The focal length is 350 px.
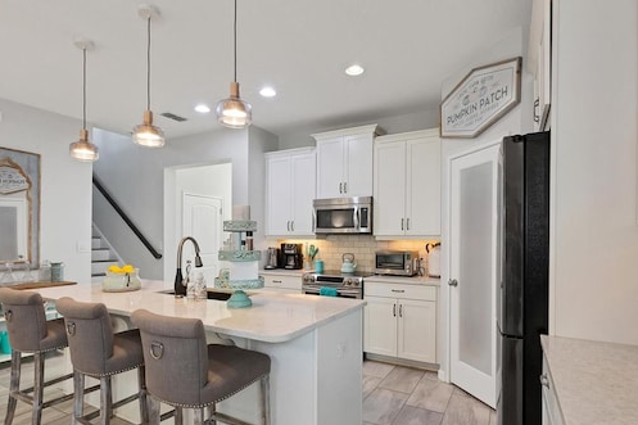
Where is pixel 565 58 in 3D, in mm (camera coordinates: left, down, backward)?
(-1048, -651, -1559)

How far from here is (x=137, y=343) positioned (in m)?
2.04

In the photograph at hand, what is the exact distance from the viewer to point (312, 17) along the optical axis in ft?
8.05

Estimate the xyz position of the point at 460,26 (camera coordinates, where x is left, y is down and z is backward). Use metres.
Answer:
(-0.99, -1.30, -2.58)

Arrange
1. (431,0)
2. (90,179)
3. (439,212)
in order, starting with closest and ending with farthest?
(431,0), (439,212), (90,179)

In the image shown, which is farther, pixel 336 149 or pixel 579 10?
pixel 336 149

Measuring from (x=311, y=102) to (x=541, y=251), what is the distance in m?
2.96

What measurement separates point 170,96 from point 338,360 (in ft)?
10.5

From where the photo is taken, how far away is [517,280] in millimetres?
1616

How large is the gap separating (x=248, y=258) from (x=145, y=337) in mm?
659

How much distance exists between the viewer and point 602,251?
1.46m

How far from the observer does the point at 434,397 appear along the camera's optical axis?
2.95m

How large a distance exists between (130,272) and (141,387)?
3.10ft

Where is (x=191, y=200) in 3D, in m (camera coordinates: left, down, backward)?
(2.03, -0.17, -5.67)

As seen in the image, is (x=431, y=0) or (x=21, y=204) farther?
(x=21, y=204)

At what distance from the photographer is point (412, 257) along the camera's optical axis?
13.3ft

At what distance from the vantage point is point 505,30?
264cm

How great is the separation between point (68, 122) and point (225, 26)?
3.04 meters

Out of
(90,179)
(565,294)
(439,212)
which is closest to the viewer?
(565,294)

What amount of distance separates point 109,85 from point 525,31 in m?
3.61

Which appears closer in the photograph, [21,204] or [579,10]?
[579,10]

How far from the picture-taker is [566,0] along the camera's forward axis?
158 cm

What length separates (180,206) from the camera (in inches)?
211
